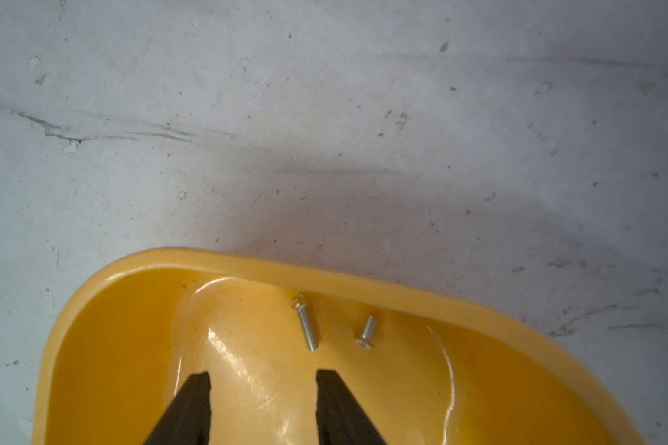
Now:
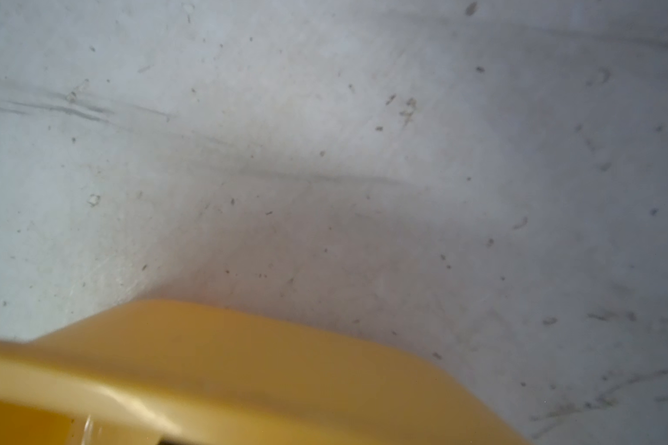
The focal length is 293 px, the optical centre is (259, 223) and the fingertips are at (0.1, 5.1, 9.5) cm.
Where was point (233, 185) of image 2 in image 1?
[277, 180]
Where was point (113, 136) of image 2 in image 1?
[195, 151]
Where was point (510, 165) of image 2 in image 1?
[480, 155]
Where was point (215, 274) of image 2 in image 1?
[266, 243]
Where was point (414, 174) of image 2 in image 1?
[407, 165]
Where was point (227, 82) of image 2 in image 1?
[272, 109]
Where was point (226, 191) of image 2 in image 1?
[273, 184]
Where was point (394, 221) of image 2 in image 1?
[394, 199]
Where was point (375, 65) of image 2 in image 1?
[376, 91]
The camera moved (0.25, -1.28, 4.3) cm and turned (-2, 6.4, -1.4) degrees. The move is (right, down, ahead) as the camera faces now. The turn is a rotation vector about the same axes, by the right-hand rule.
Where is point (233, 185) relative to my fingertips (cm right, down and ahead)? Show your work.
Match in image 1: (277, 180)
Lens distortion: small
Without the rotation = (277, 180) rotated by (2, -6.4, 1.4) degrees = (245, 170)
Shift in y = 170 - 185 = -15 px
Pixels from centre = 170 - 223 = -53 px
Depth = (focal length * move down - pixels from centre * move ahead) / shift = (293 * (-1.28) - (-53) * 4.3) / (-15) = (-375.04 - (-227.9)) / (-15) = -147.14 / (-15) = 9.8 cm
Right of the camera = (x - centre x) * depth / focal length = (233 - 259) * 9.8 / 293 = -0.9 cm
Down from the camera = (y - centre y) * depth / focal length = (185 - 223) * 9.8 / 293 = -1.3 cm
From the fingertips = (right, down, depth) - fingertips = (-0.9, -1.3, 9.8) - (0.1, 5.1, 9.5) = (-1.0, -6.4, 0.3) cm
Would closing now pinch that exact spot? no
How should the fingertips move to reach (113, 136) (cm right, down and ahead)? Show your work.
Match in image 1: (195, 151)
Lens distortion: small
Without the rotation = (195, 151) rotated by (2, -6.4, 1.4) degrees = (161, 136)
Shift in x = 161 - 113 = 48 px
Pixels from centre = 161 - 259 = -98 px
Depth = (focal length * move right - pixels from centre * move ahead) / shift = (293 * 0.25 - (-98) * 4.3) / 48 = (73.25 - (-421.4)) / 48 = 494.65 / 48 = 10.3 cm
Right of the camera ≈ -5.1 cm
Down from the camera ≈ -2.9 cm
From the fingertips = (right, down, depth) - fingertips = (-5.1, -2.9, 10.3) - (0.1, 5.1, 9.5) = (-5.2, -8.0, 0.8) cm
Would closing now pinch that exact spot? no
